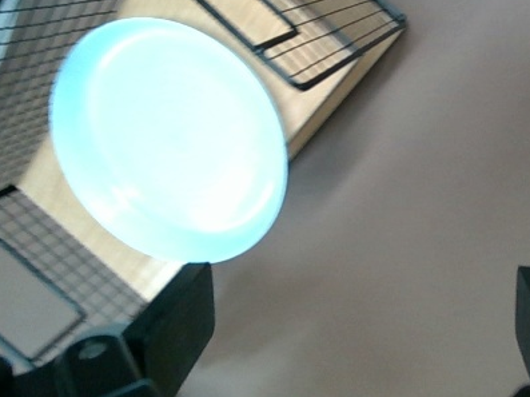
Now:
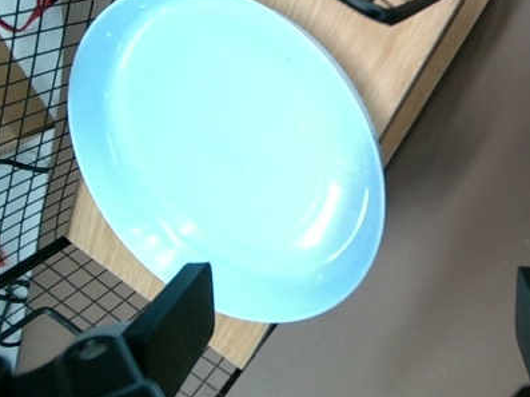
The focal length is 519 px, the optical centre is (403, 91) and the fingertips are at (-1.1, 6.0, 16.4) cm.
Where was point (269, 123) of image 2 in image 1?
[210, 123]
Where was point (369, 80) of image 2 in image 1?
[286, 105]
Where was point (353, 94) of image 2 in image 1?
[275, 112]
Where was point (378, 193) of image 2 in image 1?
[281, 180]
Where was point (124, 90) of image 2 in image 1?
[99, 88]
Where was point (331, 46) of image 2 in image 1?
[264, 78]
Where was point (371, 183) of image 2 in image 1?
[277, 173]
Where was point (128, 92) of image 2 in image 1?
[102, 90]
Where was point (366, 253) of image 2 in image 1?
[267, 219]
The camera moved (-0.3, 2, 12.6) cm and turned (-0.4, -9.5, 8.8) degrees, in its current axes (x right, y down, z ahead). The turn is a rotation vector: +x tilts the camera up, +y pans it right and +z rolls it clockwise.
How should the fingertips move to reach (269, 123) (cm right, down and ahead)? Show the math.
Match in image 1: (210, 123)
Lens distortion: small
With the camera's turn undone = (210, 123) rotated by (0.4, 9.5, -8.8) degrees = (309, 139)
Parallax in x = 309 - 269 = 40 px
Pixels from centre = 309 - 403 = -94 px
Depth = (focal length * move right - pixels from centre * move ahead) / parallax = (519 * (-0.3) - (-94) * 12.6) / 40 = (-155.7 - (-1184.4)) / 40 = 1028.7 / 40 = 25.7 cm
Right of the camera = (x - centre x) * depth / focal length = (269 - 403) * 25.7 / 519 = -6.6 cm
Down from the camera = (y - centre y) * depth / focal length = (123 - 91) * 25.7 / 519 = 1.6 cm
From the fingertips = (right, down, depth) - fingertips = (-6.6, 1.6, 25.7) - (-1.1, 6.0, 16.4) = (-5.5, -4.4, 9.3) cm
Between the fingers? no
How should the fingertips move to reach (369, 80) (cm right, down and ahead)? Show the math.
Match in image 1: (286, 105)
Lens distortion: small
With the camera's turn undone = (286, 105) rotated by (0.4, 9.5, -8.8) degrees = (377, 112)
Parallax in y = 112 - 80 = 32 px
Pixels from centre = 112 - 91 = 21 px
Depth = (focal length * move down - pixels from centre * move ahead) / parallax = (519 * 2 - 21 * 12.6) / 32 = (1038 - 264.6) / 32 = 773.4 / 32 = 24.2 cm
Right of the camera = (x - centre x) * depth / focal length = (369 - 403) * 24.2 / 519 = -1.6 cm
Down from the camera = (y - centre y) * depth / focal length = (80 - 91) * 24.2 / 519 = -0.5 cm
From the fingertips = (right, down, depth) - fingertips = (-1.6, -0.5, 24.2) - (-1.1, 6.0, 16.4) = (-0.5, -6.5, 7.8) cm
Between the fingers? no
